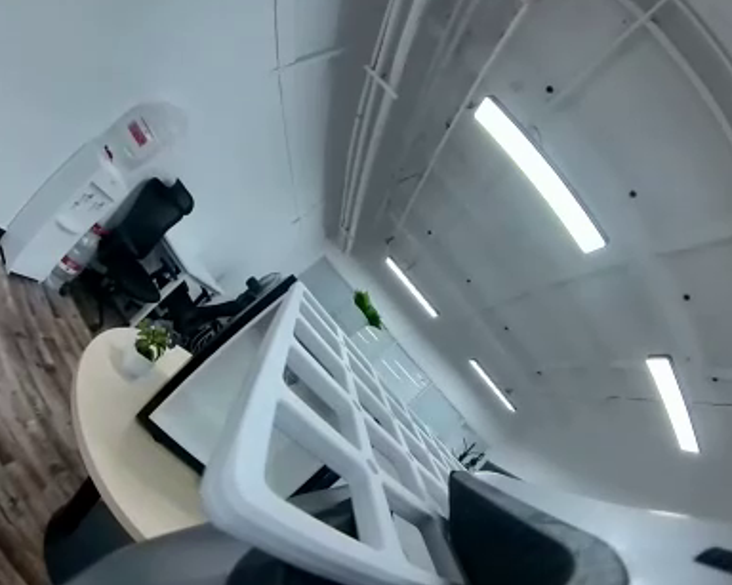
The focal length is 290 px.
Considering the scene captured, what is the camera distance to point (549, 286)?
313.6 centimetres

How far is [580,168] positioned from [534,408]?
4.49 m

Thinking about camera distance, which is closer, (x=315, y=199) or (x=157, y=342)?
(x=157, y=342)

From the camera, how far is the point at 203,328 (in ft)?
9.82

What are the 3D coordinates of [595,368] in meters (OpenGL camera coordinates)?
(3.155, -0.978, -3.102)

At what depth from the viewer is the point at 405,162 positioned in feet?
12.83

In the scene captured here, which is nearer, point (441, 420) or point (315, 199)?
point (315, 199)

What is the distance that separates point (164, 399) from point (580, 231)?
6.991 ft

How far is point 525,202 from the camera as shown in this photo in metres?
2.80

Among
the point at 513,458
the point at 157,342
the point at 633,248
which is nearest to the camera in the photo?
the point at 157,342

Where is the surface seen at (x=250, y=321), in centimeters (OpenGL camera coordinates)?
(-24.4, -5.6, -60.1)

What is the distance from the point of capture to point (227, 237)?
3295mm

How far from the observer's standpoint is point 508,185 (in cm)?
284.9

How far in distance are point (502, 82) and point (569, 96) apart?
632 mm

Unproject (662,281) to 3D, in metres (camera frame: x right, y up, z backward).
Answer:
(2.637, 0.219, -1.808)

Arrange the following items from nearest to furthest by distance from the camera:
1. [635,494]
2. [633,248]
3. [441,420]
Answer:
[633,248] < [635,494] < [441,420]

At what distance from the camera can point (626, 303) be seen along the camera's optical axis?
2.28m

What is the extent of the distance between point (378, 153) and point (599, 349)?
3756 millimetres

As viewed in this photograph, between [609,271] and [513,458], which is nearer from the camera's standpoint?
[609,271]

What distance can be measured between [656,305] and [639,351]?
75.7cm

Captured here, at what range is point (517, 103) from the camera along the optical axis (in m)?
2.18

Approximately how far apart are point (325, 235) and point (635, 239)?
442.6 centimetres

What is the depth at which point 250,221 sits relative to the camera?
340.2 cm
